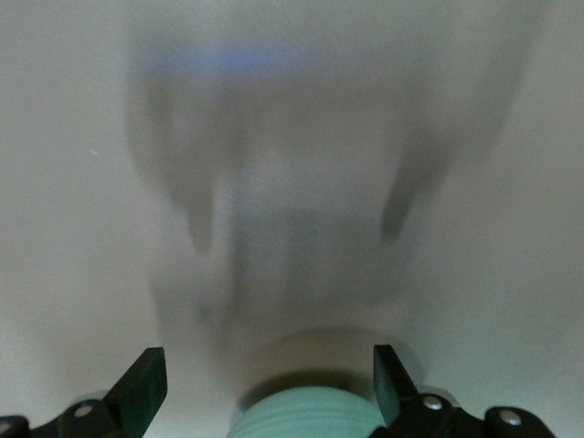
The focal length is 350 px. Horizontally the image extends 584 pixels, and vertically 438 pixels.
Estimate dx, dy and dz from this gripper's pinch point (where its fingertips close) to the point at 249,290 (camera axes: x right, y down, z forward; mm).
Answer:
(-14, -20, 34)

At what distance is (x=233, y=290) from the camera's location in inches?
7.77

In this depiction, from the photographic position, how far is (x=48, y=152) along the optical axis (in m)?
0.15

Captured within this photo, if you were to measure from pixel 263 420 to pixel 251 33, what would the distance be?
0.21 meters

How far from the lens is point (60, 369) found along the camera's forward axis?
0.23 meters

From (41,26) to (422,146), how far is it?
159mm

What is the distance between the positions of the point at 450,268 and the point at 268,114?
129mm

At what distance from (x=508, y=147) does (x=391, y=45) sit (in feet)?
0.24

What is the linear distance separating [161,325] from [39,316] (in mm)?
69

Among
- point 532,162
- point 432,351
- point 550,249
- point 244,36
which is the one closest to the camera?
point 244,36

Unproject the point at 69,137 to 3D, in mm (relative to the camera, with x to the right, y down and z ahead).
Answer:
(-97, -36, 151)

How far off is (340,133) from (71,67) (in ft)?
0.36

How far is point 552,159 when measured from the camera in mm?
163

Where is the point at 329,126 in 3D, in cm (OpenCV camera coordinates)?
(1.5, -4.1, 15.2)

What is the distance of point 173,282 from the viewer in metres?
0.19

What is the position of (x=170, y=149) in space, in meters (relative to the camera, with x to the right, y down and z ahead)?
(-0.055, -0.031, 0.155)

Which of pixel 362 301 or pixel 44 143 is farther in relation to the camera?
pixel 362 301

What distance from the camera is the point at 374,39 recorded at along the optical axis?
0.446 ft

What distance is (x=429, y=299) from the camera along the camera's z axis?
0.674ft

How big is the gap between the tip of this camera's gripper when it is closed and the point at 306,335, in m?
0.06

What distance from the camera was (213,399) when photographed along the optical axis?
9.67 inches

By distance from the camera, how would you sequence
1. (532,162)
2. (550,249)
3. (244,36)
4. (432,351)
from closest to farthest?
(244,36), (532,162), (550,249), (432,351)

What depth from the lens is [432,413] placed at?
0.323ft

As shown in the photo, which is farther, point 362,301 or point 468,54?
point 362,301

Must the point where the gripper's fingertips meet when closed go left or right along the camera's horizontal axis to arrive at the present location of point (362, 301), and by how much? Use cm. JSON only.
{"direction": "right", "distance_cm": 5.0}

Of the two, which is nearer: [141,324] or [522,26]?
[522,26]

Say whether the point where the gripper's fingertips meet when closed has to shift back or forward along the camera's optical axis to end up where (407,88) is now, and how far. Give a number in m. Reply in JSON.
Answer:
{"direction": "back", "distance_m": 0.018}
